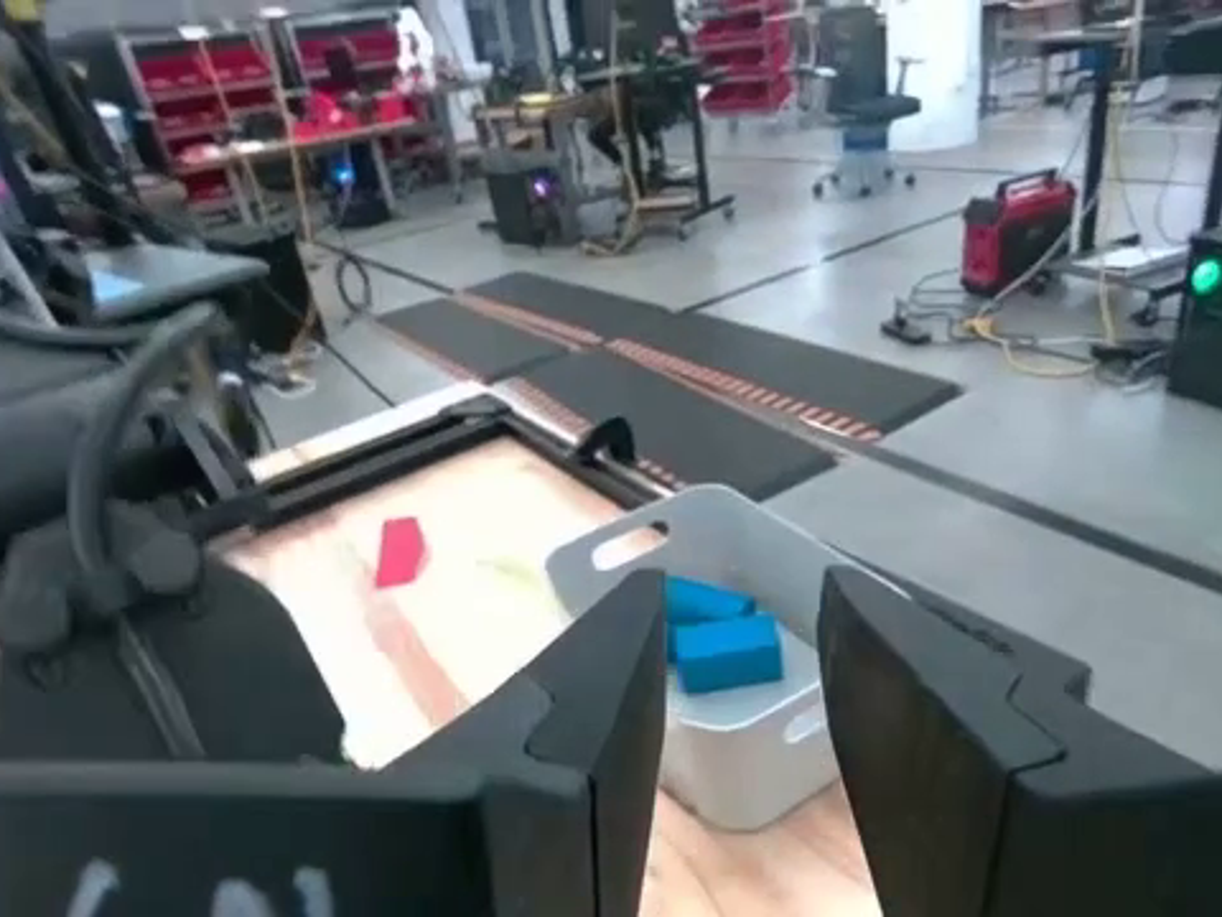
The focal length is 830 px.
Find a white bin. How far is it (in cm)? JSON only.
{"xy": [749, 762], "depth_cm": 39.0}
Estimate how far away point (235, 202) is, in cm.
515.2
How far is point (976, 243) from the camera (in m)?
3.493
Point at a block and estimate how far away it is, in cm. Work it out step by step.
Location: (726, 650)
Edges: (723, 619), (732, 685)
Size in pixels = √((732 - 723)² + (685 - 619)²) = 67 px
Actual size ≈ 3.9 cm
Distance from the camera = focal length × actual size / size in pixels = 830 × 3.9 / 67 = 48.3 cm
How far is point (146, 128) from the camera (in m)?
5.075
